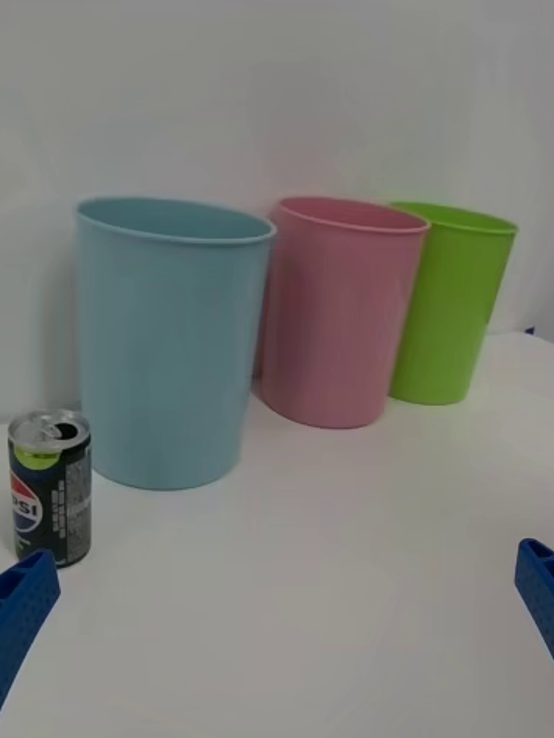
**Could you estimate how far the spot at (x=277, y=401) is from the camera, in cm?**
68.7 cm

**Of the spot at (x=320, y=549) and the spot at (x=328, y=206), which lies nearer to the camera?**
the spot at (x=320, y=549)

**What's the camera depth reading for the spot at (x=30, y=668), in cm?**
35.1 cm

**How far into the scene is the spot at (x=281, y=535), counting from the camera, in cm?**
48.9 cm

